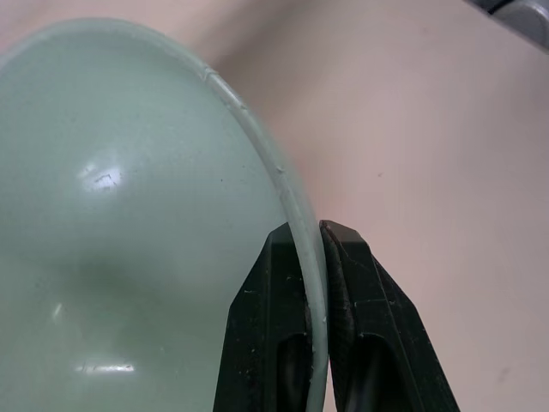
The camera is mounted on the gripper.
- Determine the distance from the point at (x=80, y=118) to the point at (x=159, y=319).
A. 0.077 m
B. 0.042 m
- A.
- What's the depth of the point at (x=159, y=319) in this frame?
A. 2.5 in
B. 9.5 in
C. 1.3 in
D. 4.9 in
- D.
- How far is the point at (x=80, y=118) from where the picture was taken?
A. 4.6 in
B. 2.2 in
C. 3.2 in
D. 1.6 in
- A.
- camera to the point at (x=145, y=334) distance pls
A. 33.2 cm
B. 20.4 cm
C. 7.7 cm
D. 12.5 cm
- D.
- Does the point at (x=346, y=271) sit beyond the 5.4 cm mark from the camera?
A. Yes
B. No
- A.
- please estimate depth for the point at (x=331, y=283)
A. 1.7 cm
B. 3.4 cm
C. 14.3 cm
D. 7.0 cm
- D.
